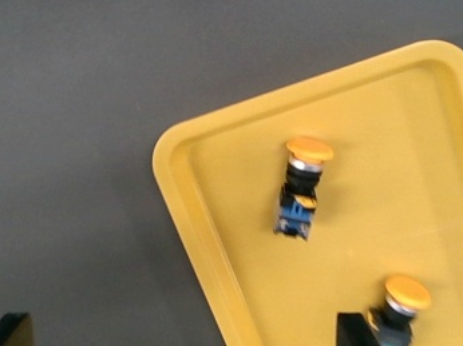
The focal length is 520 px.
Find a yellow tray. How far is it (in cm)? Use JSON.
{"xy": [414, 203], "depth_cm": 44.8}
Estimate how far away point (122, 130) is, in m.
0.465
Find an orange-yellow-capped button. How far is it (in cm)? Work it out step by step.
Location: (307, 150)
Endpoints: (286, 144), (332, 156)
Size in pixels = sqrt((332 - 286)**2 + (156 - 144)**2) = 48 px
Actual size ~ 3.7 cm
Depth = focal length * actual size / size in pixels = 520 * 3.7 / 48 = 40.1 cm
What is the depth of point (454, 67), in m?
0.387
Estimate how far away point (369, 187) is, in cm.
44.9
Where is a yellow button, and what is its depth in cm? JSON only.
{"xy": [408, 293], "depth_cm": 44.4}
